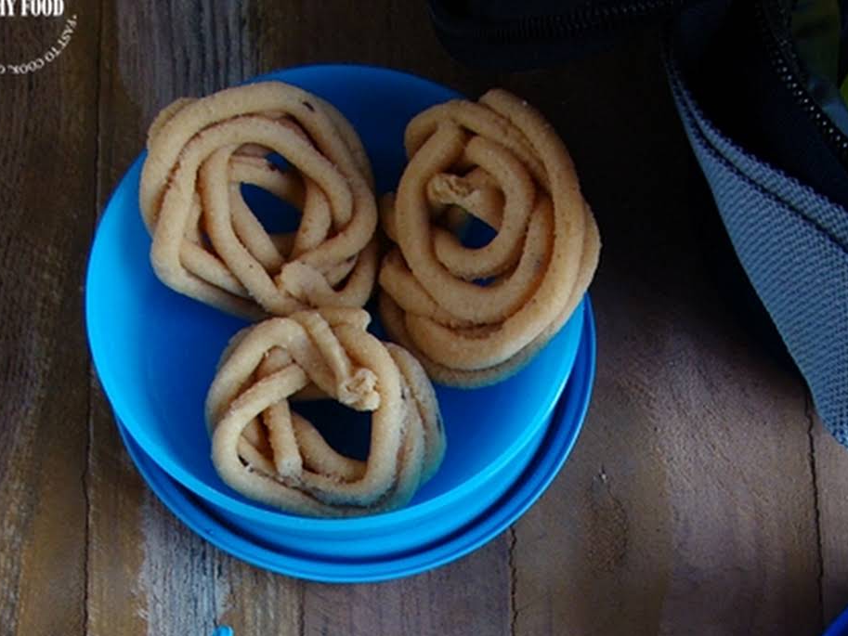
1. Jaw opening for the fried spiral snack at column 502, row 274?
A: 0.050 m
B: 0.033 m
A
